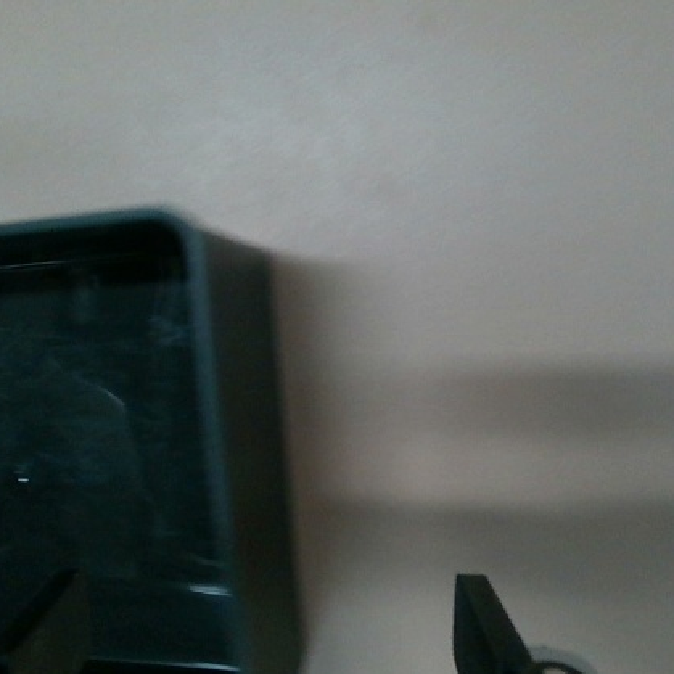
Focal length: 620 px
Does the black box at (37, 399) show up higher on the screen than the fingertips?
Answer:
yes
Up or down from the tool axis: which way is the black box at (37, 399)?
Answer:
up
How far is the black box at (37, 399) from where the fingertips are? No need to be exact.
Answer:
22 cm
